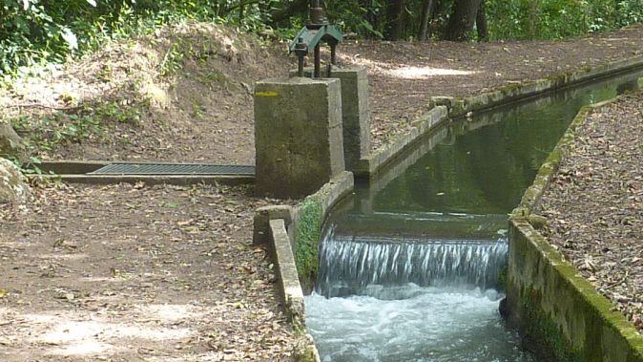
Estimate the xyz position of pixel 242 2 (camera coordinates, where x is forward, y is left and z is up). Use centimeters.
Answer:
(2204, 158, 359)

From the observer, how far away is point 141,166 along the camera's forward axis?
12.5m

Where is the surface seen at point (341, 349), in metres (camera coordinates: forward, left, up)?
(8.80, -0.16, -1.38)

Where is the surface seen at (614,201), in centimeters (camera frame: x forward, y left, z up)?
(957, -264, -18)

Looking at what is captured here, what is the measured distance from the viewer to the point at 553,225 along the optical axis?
30.3 ft

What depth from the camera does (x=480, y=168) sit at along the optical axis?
1358 cm

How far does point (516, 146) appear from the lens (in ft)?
48.4

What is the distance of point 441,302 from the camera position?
9905mm

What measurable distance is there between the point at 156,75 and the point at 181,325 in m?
8.55

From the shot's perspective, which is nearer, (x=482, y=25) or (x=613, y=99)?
(x=613, y=99)

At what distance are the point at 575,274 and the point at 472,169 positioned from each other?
19.4 ft

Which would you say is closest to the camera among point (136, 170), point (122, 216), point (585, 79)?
point (122, 216)

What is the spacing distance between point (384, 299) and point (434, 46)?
13308 millimetres

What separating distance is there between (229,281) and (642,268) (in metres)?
3.08

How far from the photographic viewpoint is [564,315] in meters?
7.74

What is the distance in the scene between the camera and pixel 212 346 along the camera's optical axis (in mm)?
6830

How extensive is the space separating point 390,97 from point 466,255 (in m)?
7.51

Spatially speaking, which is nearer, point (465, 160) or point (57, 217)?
point (57, 217)

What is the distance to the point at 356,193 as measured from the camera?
12.2 m

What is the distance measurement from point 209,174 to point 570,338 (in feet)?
17.5

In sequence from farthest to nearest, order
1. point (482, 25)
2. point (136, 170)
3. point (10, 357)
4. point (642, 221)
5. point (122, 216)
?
point (482, 25) → point (136, 170) → point (122, 216) → point (642, 221) → point (10, 357)

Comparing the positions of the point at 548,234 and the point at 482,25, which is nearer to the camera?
the point at 548,234

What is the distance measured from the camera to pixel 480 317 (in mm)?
9532
